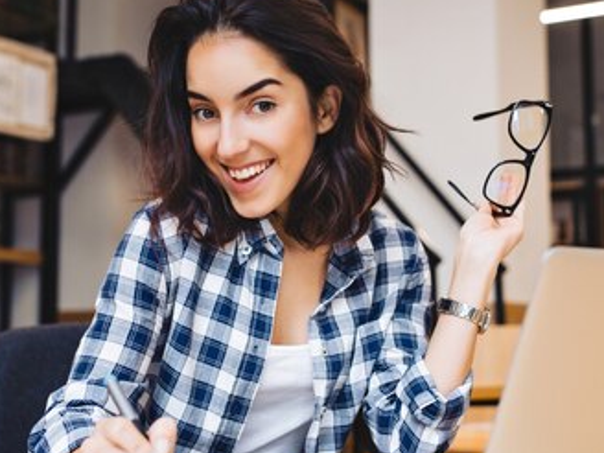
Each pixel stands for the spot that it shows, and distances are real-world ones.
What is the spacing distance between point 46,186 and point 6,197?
0.87ft

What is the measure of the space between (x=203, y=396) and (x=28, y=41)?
199 inches

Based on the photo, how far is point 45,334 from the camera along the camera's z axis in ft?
5.13

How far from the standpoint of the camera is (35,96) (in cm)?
541

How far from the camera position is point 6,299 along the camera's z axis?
20.8ft

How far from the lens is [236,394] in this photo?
1.35 metres

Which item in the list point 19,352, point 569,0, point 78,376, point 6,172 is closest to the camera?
point 78,376

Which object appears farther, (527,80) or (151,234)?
(527,80)

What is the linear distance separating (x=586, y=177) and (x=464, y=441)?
552cm

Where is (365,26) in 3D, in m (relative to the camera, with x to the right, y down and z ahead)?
(0.50, -1.56, 8.14)

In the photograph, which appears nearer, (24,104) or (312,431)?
(312,431)

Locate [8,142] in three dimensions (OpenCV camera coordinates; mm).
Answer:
(-1748, -498, 6268)

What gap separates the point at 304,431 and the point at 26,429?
0.41 metres

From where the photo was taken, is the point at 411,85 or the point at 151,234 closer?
the point at 151,234

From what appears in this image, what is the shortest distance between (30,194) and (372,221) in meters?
5.19

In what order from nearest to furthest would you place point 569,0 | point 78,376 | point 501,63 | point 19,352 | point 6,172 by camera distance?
point 78,376
point 19,352
point 501,63
point 6,172
point 569,0

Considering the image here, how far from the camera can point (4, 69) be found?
17.2 feet

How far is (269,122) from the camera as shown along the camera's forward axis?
134 centimetres

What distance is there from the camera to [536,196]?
514 centimetres

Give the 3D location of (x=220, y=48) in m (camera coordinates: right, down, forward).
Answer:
(-0.11, -0.23, 1.35)

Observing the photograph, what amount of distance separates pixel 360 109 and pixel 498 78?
3566 mm

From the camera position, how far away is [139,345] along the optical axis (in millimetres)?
1287

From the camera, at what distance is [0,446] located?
4.92ft
